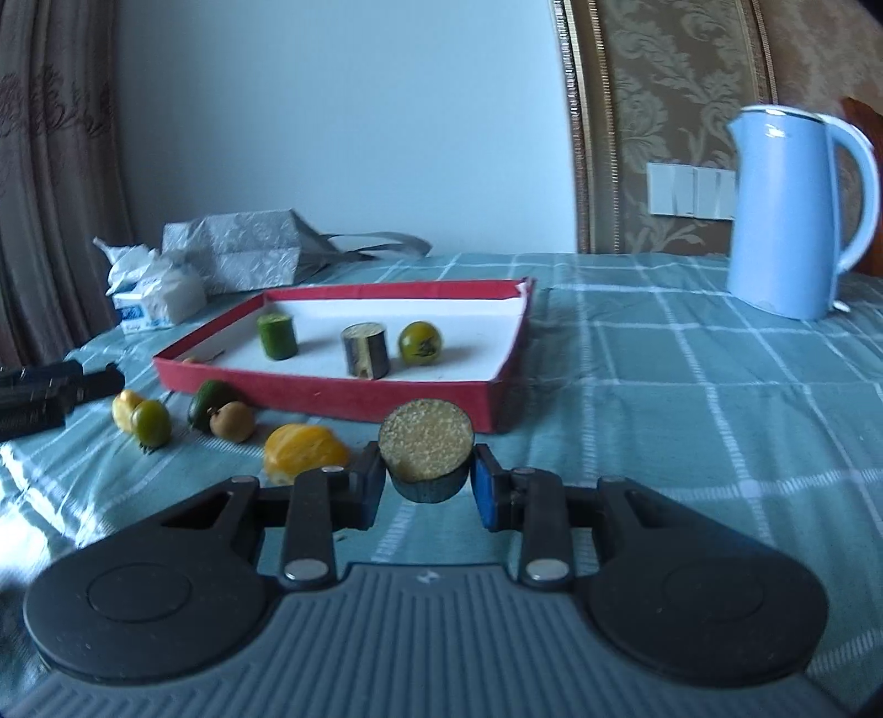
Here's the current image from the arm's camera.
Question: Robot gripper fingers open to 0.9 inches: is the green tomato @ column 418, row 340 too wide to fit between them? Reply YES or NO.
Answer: YES

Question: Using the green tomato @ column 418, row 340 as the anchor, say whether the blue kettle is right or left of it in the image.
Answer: Right

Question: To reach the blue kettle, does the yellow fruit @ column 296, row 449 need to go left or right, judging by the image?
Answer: Right

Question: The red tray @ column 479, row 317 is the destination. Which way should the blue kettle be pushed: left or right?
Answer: Left

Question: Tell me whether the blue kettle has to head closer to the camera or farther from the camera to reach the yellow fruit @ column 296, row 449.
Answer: Closer

